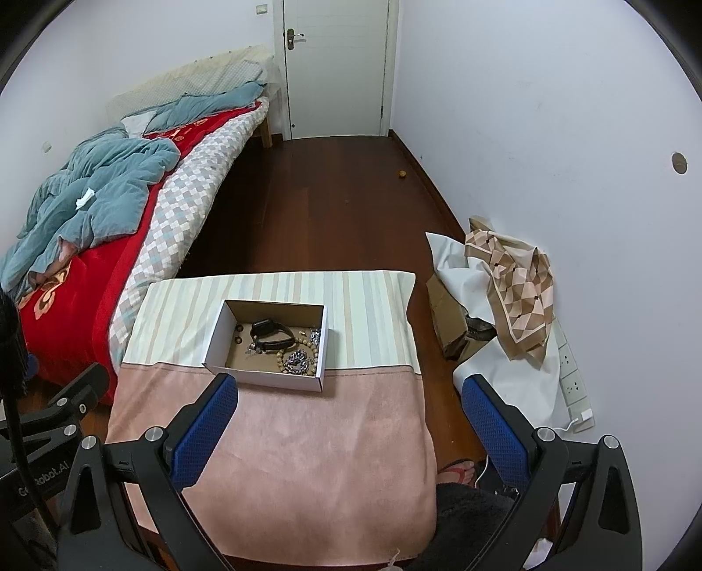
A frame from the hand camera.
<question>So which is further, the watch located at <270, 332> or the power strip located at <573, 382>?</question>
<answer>The power strip</answer>
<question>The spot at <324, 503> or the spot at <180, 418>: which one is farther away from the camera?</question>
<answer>The spot at <324, 503></answer>
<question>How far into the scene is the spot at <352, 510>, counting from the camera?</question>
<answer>29.8 cm</answer>
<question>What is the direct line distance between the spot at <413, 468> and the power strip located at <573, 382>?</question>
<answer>60.0 cm</answer>
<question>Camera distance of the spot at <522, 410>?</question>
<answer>60.0 cm</answer>
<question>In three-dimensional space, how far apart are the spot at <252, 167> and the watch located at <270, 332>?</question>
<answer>174.9 cm</answer>
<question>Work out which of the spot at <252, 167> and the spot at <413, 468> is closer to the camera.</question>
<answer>The spot at <413, 468></answer>
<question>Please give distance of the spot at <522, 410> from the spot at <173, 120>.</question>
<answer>243.3 cm</answer>
